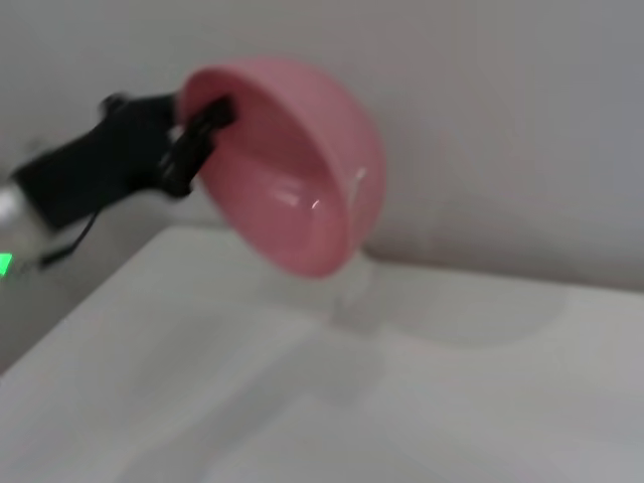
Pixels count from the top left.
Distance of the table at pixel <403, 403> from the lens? about 47.4 cm
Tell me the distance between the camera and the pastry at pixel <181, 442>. not in view
